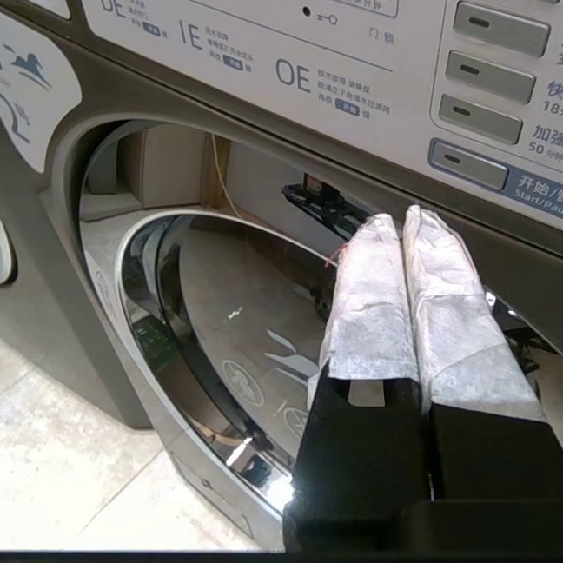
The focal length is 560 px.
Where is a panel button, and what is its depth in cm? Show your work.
Position in the image: (504, 29)
Edges: (455, 16), (547, 41)
Span in the image = √((547 − 455)² + (41 − 16)²) = 95 px
True span ≈ 2.8 cm
Depth = focal length × true span ÷ span in the image = 560 × 2.8 ÷ 95 = 16.5 cm
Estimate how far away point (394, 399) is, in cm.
8.1
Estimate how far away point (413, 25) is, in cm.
18.0
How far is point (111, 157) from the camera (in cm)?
38.6
